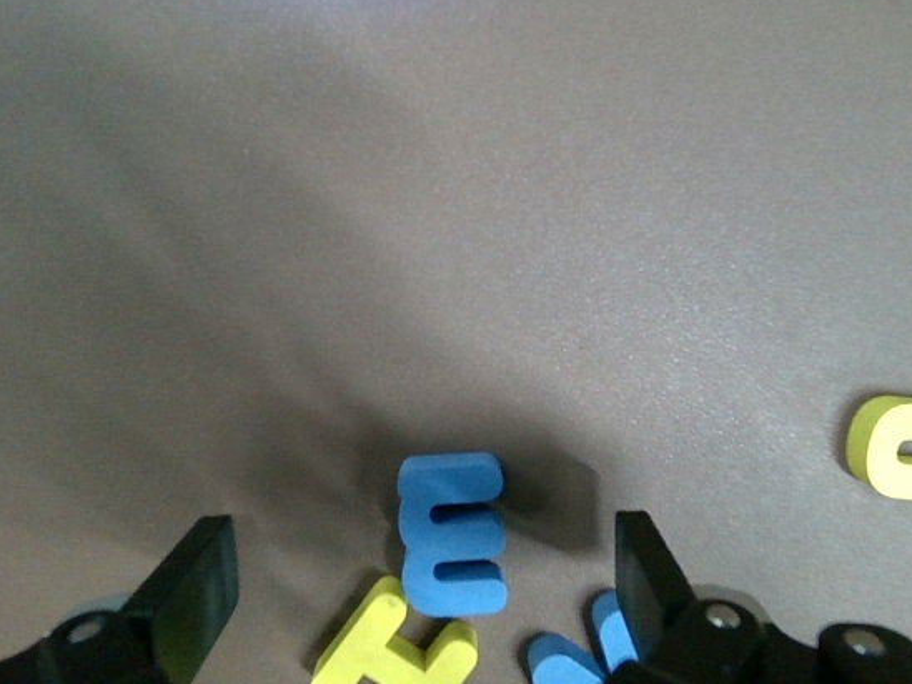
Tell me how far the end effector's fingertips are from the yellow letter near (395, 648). 29 millimeters.
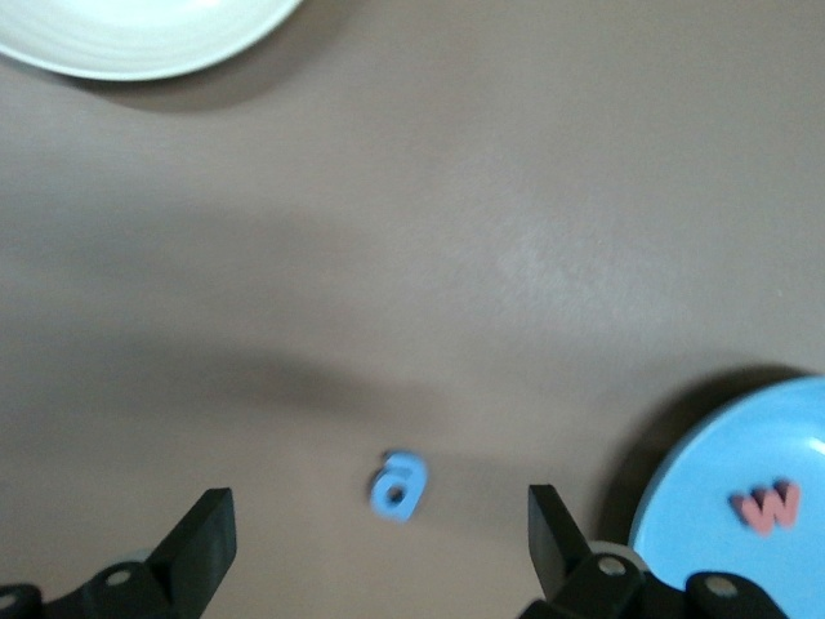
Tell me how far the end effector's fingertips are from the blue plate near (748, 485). 228 millimeters.
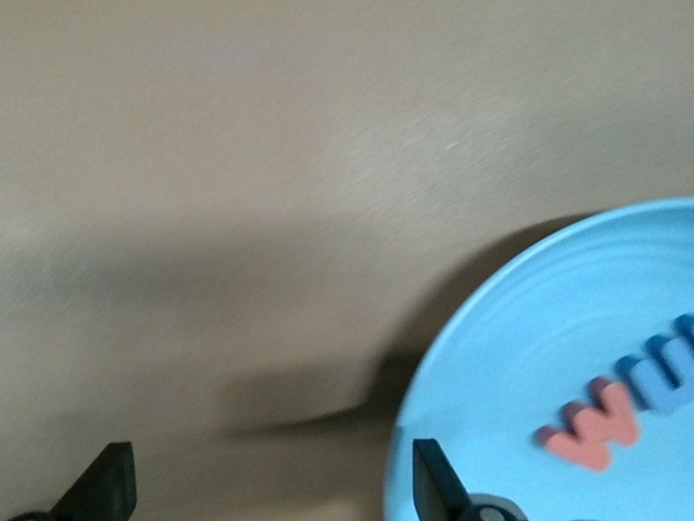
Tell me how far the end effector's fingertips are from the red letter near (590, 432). 117 millimeters.
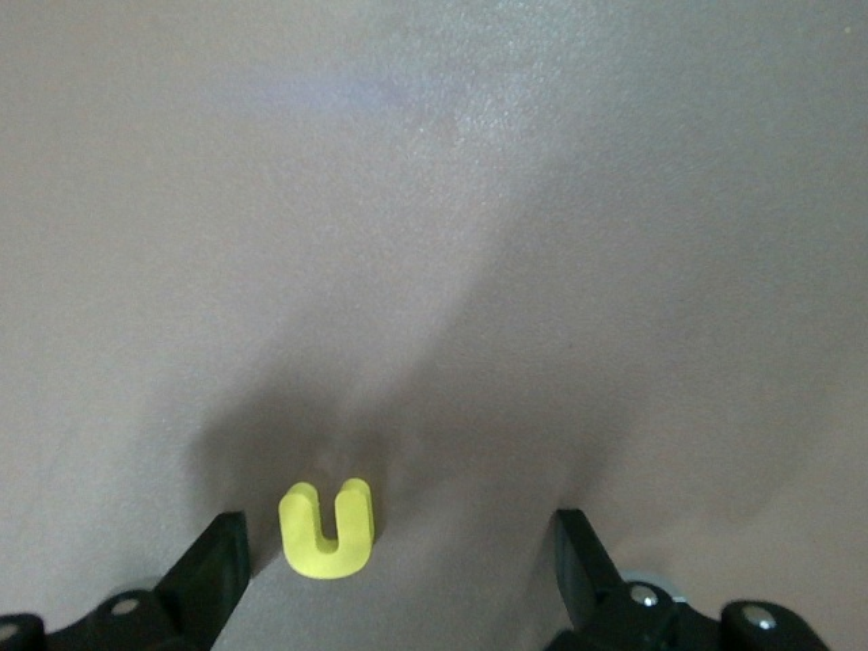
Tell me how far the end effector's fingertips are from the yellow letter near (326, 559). 32 millimeters.
